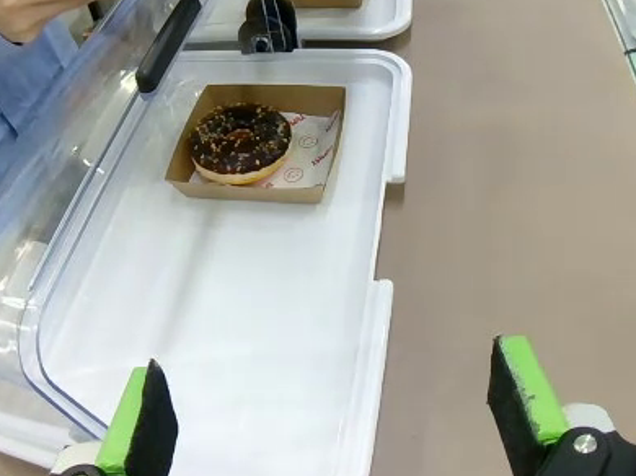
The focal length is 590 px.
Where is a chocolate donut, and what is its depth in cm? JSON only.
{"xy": [242, 139], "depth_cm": 52.6}
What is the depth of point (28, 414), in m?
0.396
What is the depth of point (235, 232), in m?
0.491
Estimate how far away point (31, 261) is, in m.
0.270
